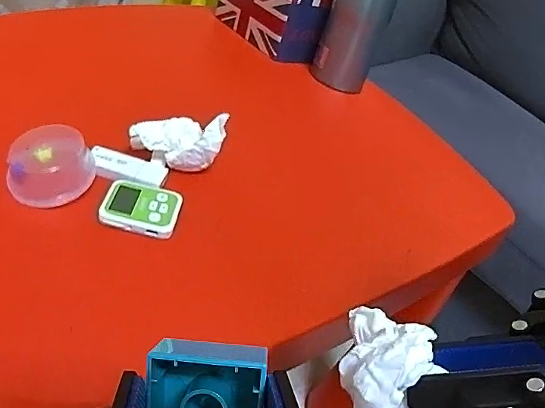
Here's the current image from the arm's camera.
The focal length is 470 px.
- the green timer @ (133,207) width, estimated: 4.8 cm
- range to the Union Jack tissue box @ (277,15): 48.0 cm
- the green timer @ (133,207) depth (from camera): 28.4 cm
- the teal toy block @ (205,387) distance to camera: 11.8 cm
